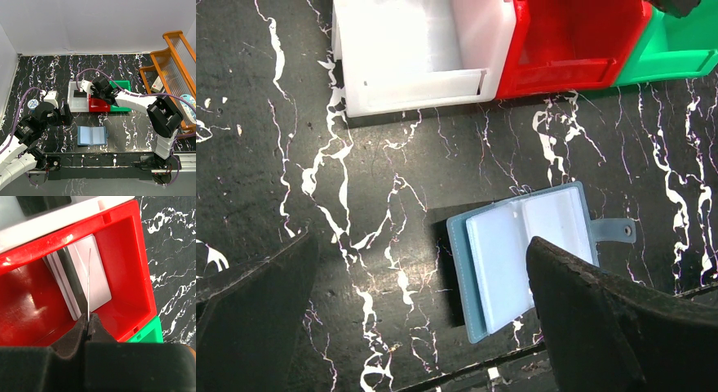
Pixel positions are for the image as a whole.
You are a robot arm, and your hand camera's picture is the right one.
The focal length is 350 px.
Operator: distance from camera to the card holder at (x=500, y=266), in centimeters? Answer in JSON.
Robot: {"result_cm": 29.6}
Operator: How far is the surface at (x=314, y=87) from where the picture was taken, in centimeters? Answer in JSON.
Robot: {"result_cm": 27.1}
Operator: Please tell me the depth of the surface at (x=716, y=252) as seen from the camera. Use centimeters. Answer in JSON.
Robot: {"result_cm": 42.1}
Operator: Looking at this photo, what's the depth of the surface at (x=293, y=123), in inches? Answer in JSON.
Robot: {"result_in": 10.4}
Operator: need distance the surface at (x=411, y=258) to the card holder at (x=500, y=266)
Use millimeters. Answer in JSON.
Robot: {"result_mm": 75}
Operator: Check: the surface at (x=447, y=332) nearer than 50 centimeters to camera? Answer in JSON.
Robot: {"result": true}
